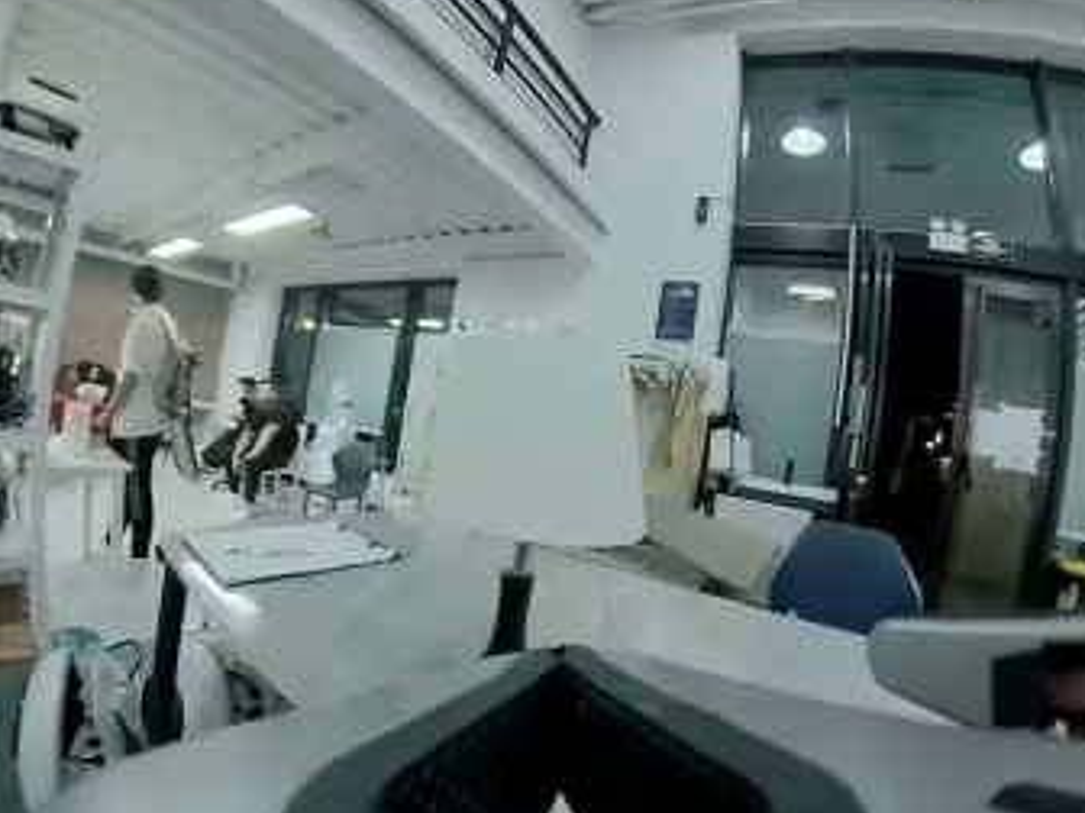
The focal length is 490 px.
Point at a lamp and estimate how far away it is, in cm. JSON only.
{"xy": [534, 443], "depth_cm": 39.4}
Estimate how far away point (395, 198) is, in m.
3.792
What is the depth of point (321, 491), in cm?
400.9
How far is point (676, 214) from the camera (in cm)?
362.5
